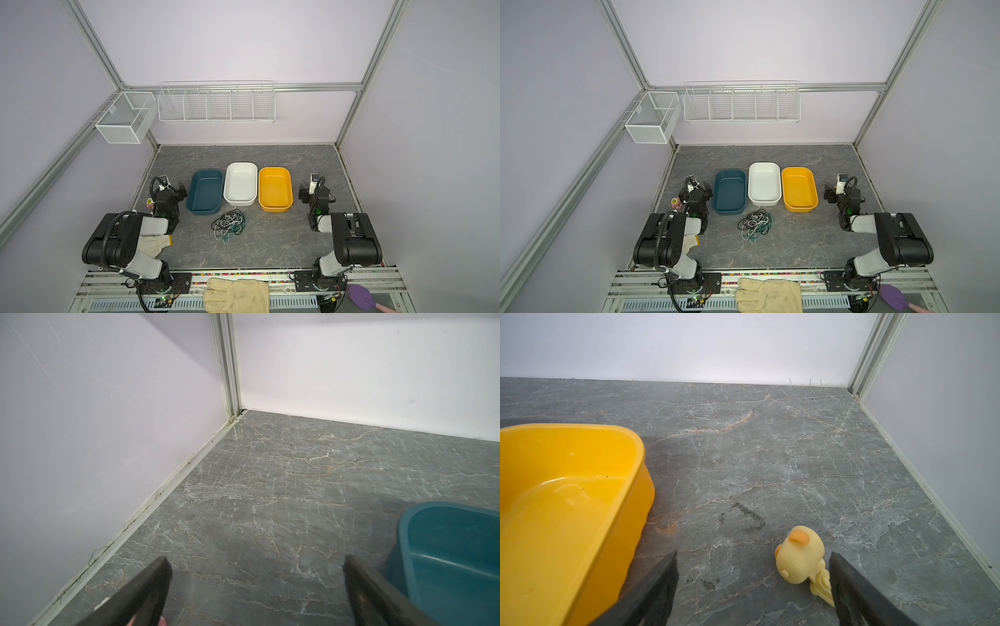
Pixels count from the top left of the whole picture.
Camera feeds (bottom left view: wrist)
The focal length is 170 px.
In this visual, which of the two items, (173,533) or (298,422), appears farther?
(298,422)

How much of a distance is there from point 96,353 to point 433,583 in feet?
1.39

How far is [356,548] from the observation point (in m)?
0.19

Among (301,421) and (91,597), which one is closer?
(91,597)

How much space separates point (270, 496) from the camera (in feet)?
0.84

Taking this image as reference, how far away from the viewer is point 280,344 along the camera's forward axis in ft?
1.26

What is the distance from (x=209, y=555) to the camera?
0.20m

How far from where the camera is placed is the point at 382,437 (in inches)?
13.19

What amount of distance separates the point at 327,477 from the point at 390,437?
16.9 cm

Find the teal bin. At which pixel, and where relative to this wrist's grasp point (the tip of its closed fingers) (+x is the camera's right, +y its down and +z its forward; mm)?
[446,557], offset (187, 31, 76)

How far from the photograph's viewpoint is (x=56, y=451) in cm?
19.5

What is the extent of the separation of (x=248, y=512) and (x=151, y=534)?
0.419ft

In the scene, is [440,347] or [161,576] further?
[440,347]

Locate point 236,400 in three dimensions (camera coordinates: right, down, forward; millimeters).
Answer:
(-47, -173, 486)

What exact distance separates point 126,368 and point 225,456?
18.7 cm

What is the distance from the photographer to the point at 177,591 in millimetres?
179

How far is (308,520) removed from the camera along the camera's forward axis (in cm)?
22.4

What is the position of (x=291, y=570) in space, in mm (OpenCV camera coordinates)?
(40, 101, 184)
